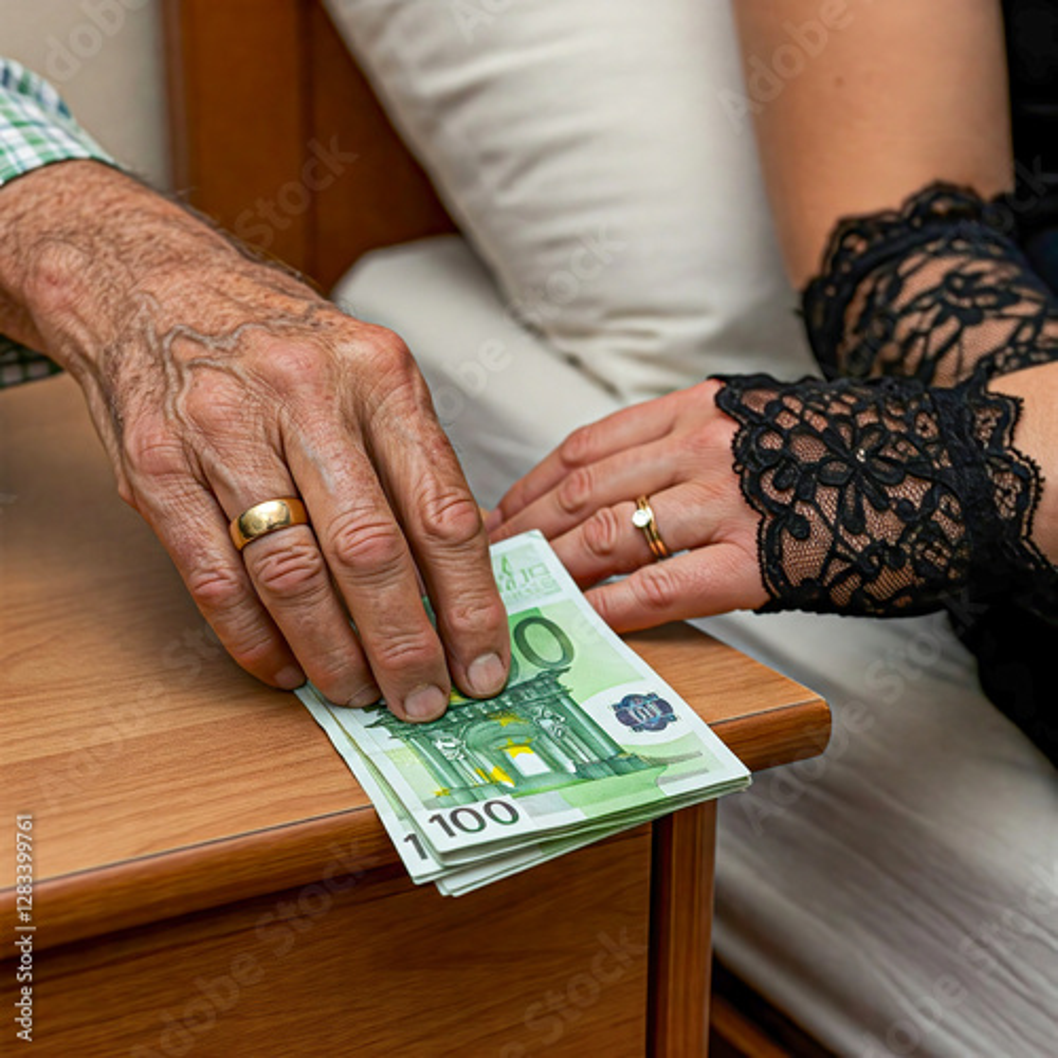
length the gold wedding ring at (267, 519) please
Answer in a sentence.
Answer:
The physical length of the gold wedding ring at (267, 519) comes to roughly 2.0 cm.
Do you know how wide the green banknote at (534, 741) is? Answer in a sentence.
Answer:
Side to side, the width of the green banknote at (534, 741) is about 8.1 cm.
